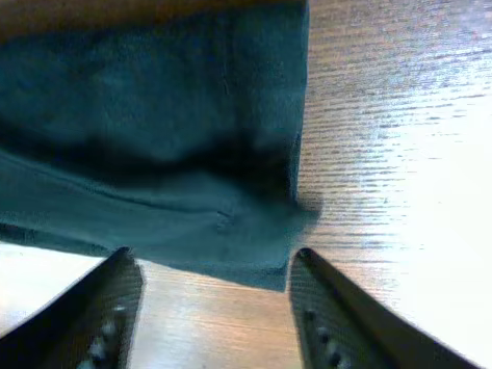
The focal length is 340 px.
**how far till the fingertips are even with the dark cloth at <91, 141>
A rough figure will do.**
7 cm

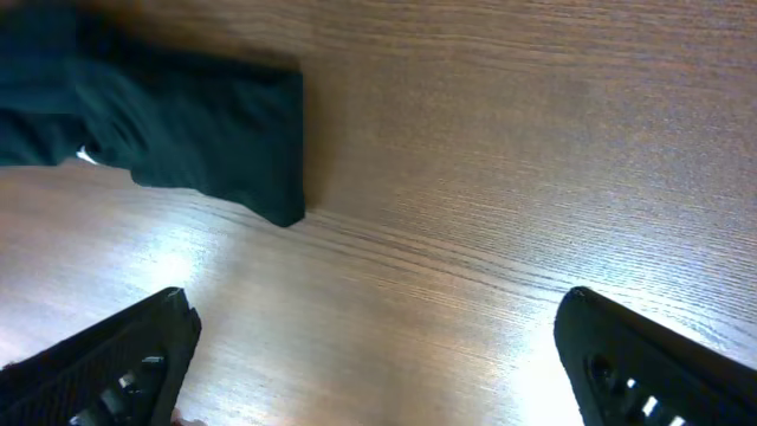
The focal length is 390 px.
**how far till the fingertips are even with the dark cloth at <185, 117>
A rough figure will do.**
23 cm

